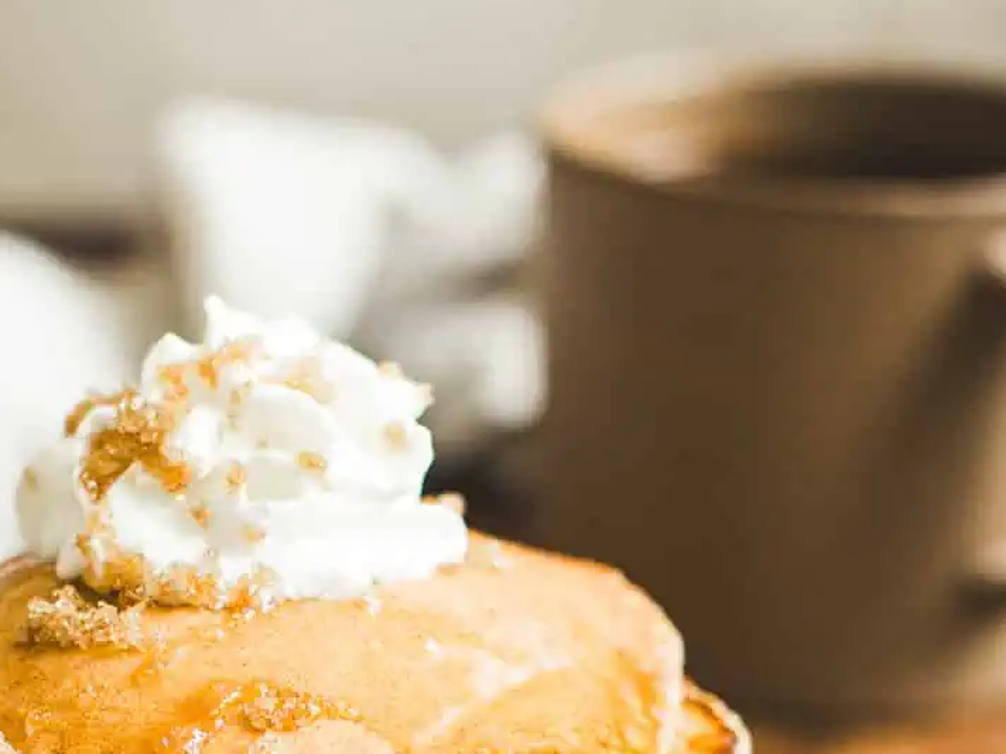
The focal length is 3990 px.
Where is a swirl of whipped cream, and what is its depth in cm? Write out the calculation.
Position in the image: (243, 473)
Edges: (19, 493), (431, 452)
Size in pixels = sqrt((431 - 19)**2 + (493 - 452)**2) = 414 px
Physical size ~ 4.8 cm
Distance from the camera = focal length * physical size / size in pixels = 3990 * 4.8 / 414 = 46.3 cm
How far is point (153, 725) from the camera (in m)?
0.438
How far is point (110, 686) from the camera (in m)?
0.445
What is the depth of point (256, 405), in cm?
46.3
